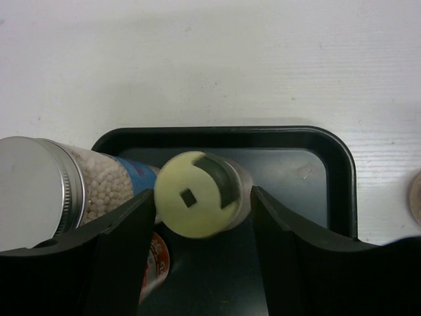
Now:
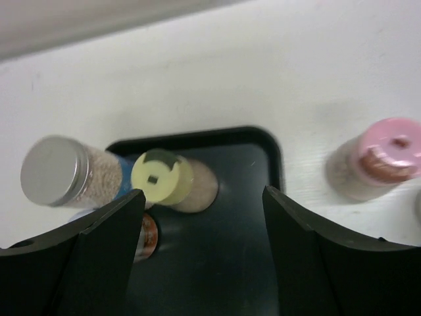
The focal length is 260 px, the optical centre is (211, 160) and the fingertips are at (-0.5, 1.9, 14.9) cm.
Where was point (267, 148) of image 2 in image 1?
[327, 158]
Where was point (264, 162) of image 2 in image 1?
[321, 176]
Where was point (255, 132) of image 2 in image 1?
[314, 135]
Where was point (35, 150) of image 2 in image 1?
out of view
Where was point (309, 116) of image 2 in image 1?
[388, 119]
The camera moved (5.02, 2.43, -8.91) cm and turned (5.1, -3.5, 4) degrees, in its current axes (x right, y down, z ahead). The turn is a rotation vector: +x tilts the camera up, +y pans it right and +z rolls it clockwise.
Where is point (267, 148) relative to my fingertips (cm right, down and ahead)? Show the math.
Same point in image 1: (327, 158)
Lens distortion: small
Without the rotation = (327, 158) rotated by (-5.1, 3.5, -4) degrees = (347, 173)
Parallax in x = 347 − 267 = 80 px
Pixels from centre = 347 − 211 = 136 px
Depth = (focal length × move right − pixels from centre × move ahead) / parallax = (260 × 5.02 − 136 × (-8.91)) / 80 = (1305.2 − (-1211.76)) / 80 = 2516.96 / 80 = 31.5 cm
Right of the camera = (x − centre x) × depth / focal length = (267 − 211) × 31.5 / 260 = 6.8 cm
Down from the camera = (y − centre y) × depth / focal length = (148 − 160) × 31.5 / 260 = -1.5 cm
From the fingertips = (right, down, depth) − fingertips = (6.8, -1.5, 31.5) − (-0.5, 1.9, 14.9) = (7.3, -3.4, 16.6) cm
Would the fingertips close on that exact spot? no
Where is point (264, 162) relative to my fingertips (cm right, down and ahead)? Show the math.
Same point in image 1: (321, 176)
Lens distortion: small
Without the rotation = (321, 176) rotated by (-5.1, 3.5, -4) degrees = (343, 192)
Parallax in x = 343 − 264 = 79 px
Pixels from centre = 343 − 211 = 132 px
Depth = (focal length × move right − pixels from centre × move ahead) / parallax = (260 × 5.02 − 132 × (-8.91)) / 79 = (1305.2 − (-1176.12)) / 79 = 2481.32 / 79 = 31.4 cm
Right of the camera = (x − centre x) × depth / focal length = (264 − 211) × 31.4 / 260 = 6.4 cm
Down from the camera = (y − centre y) × depth / focal length = (162 − 160) × 31.4 / 260 = 0.2 cm
From the fingertips = (right, down, depth) − fingertips = (6.4, 0.2, 31.4) − (-0.5, 1.9, 14.9) = (6.9, -1.7, 16.5) cm
Would the fingertips close on that exact spot? no
